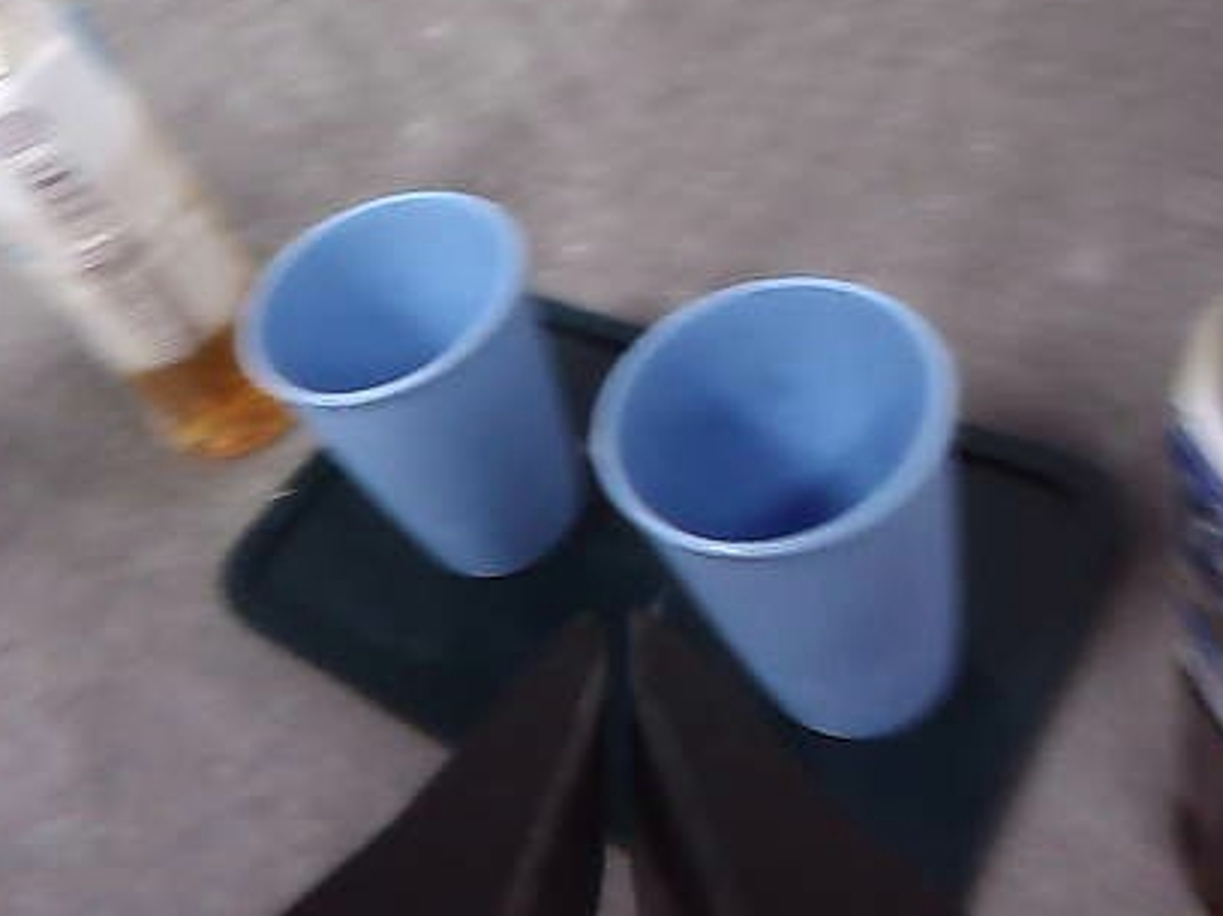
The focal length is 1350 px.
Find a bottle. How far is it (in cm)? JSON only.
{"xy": [7, 106], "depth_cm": 39.6}
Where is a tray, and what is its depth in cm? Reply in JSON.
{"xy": [329, 581], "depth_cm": 45.7}
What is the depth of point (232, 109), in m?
0.69
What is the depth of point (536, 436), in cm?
40.6
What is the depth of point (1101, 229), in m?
0.47
